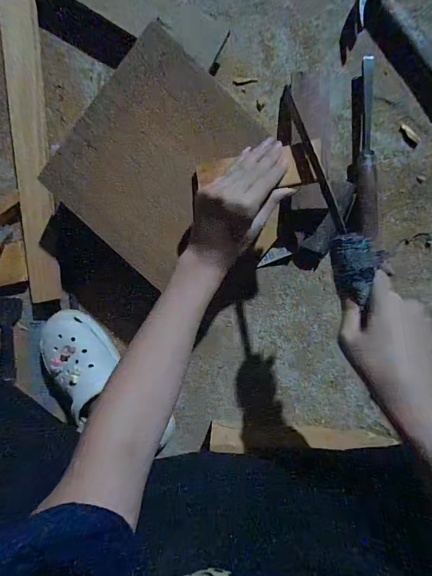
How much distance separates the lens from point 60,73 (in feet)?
1.536

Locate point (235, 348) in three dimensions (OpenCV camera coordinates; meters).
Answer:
(0.030, 0.093, 0.510)

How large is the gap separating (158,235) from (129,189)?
2.49 inches

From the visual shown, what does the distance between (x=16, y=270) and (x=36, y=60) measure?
0.294 meters

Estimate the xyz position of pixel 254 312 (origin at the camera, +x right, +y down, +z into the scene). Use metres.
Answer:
(0.058, 0.038, 0.500)

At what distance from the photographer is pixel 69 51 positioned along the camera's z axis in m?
0.472

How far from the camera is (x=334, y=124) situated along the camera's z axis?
0.462m

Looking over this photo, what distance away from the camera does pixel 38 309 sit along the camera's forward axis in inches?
19.73

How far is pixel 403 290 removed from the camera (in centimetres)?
48.2

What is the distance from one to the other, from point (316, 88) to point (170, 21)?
217mm

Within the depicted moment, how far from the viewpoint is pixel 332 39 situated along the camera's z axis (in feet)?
1.457

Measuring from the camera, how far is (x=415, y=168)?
458mm

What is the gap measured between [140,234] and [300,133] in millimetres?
267

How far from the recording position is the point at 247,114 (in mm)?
464

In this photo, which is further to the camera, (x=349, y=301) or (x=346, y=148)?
(x=346, y=148)

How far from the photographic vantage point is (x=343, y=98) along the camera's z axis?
0.455 m

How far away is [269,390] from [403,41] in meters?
0.519

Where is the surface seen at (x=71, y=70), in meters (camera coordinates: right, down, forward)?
(-0.210, -0.314, 0.476)

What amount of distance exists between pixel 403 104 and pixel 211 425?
53.7 centimetres

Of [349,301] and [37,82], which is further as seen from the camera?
[37,82]

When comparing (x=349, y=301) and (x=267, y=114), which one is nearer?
(x=349, y=301)
